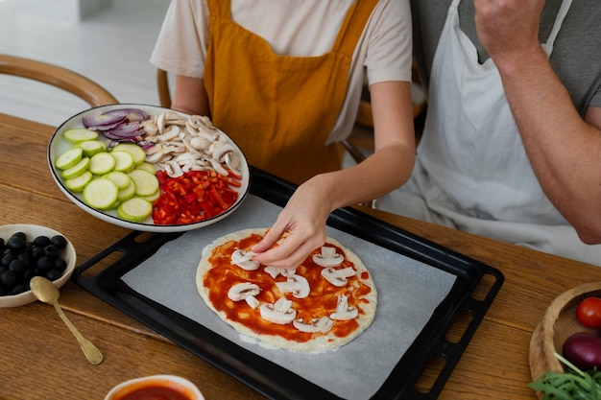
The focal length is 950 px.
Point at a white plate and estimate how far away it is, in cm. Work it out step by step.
Pixel: (111, 215)
Edge pixels: (48, 146), (234, 209)
Size in the image = sqrt((234 - 48)^2 + (209 - 146)^2) = 196 px
Actual size: about 27.5 cm
Distance from the camera = focal length * actual size / size in the image = 950 * 27.5 / 196 = 133.3 cm
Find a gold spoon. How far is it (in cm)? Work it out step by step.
Pixel: (53, 299)
Edge pixels: (34, 276), (99, 363)
Size in the image = sqrt((99 - 34)^2 + (363 - 276)^2) = 109 px
Actual size: about 12.7 cm
Distance from the camera = focal length * actual size / size in the image = 950 * 12.7 / 109 = 110.7 cm
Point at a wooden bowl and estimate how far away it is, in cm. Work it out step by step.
Pixel: (558, 328)
Edge pixels: (532, 379), (587, 283)
Size in the image = sqrt((587 - 532)^2 + (379 - 283)^2) = 111 px
Actual size: about 13.2 cm
Distance from the camera = focal length * actual size / size in the image = 950 * 13.2 / 111 = 113.0 cm
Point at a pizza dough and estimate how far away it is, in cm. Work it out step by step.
Pixel: (288, 294)
Edge pixels: (196, 276), (374, 313)
Size in the image = sqrt((374 - 196)^2 + (313 - 276)^2) = 182 px
Actual size: about 23.0 cm
Distance from the camera = focal length * actual size / size in the image = 950 * 23.0 / 182 = 120.1 cm
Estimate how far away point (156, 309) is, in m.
1.155
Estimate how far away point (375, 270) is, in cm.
127.7
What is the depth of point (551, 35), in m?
1.426
